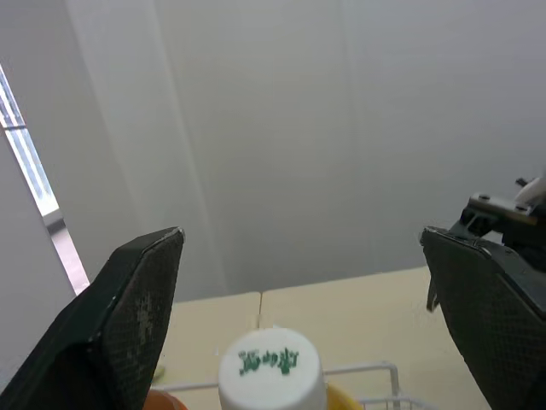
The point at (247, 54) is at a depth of 0.770 m.
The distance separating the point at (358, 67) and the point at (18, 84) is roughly 0.757 m.
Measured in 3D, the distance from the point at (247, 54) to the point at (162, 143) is 0.293 m.
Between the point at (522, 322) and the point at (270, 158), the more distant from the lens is the point at (270, 158).
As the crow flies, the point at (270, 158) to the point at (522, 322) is 0.781 m.
